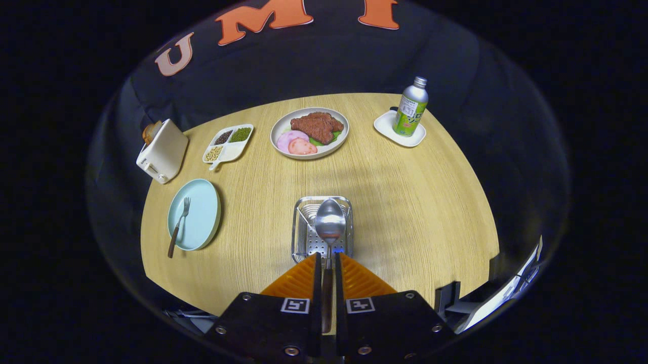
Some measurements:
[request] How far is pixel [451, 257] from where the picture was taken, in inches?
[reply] 10 in
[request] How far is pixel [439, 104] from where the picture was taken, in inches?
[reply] 23 in
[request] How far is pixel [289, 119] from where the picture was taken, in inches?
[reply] 17 in
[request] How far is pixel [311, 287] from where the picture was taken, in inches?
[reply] 3 in
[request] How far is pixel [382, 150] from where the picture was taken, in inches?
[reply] 15 in
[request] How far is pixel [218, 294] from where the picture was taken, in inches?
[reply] 9 in
